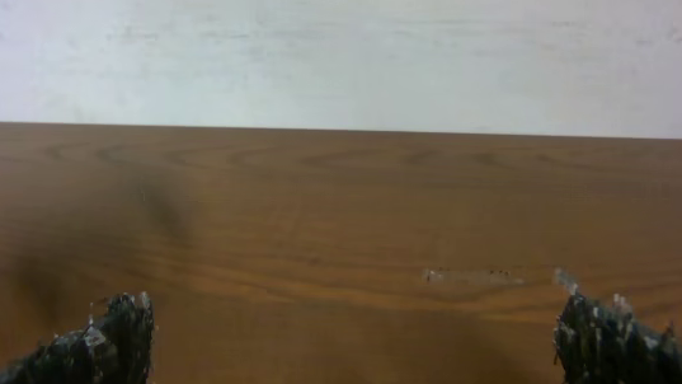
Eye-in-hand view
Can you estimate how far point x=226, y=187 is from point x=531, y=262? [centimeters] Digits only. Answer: 34.0
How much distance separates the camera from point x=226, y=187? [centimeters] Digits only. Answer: 49.5
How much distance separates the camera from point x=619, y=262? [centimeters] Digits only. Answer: 35.8
